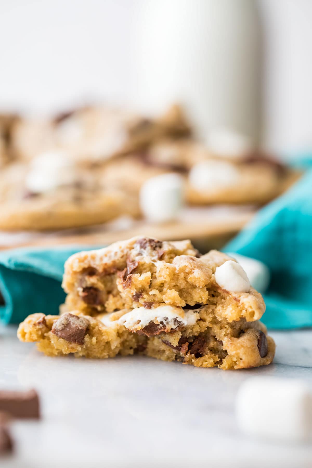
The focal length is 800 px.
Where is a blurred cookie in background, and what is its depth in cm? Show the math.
Pixel: (96, 133)
Endpoints: (14, 140), (188, 125)
Apparent size = √((188 − 14)² + (140 − 125)²) = 175 px
True size ≈ 9.0 cm
Distance from the camera = focal length × true size / apparent size = 800 × 9.0 / 175 = 41.1 cm
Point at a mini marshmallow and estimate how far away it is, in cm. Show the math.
Pixel: (213, 175)
Endpoints: (189, 177), (238, 173)
Apparent size = √((238 − 189)² + (177 − 173)²) = 49 px
True size ≈ 2.3 cm
Distance from the camera = focal length × true size / apparent size = 800 × 2.3 / 49 = 37.6 cm
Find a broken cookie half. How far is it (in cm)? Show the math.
Pixel: (156, 308)
Endpoints: (27, 317), (262, 311)
Apparent size = √((262 − 27)² + (317 − 311)²) = 235 px
True size ≈ 7.2 cm
Distance from the camera = focal length × true size / apparent size = 800 × 7.2 / 235 = 24.5 cm
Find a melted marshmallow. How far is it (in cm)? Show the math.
Pixel: (158, 316)
Endpoints: (118, 320), (197, 315)
Apparent size = √((197 − 118)² + (320 − 315)²) = 79 px
True size ≈ 2.4 cm
Distance from the camera = focal length × true size / apparent size = 800 × 2.4 / 79 = 24.3 cm
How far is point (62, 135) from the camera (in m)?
0.416
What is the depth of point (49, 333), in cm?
24.9
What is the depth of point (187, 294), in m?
0.246
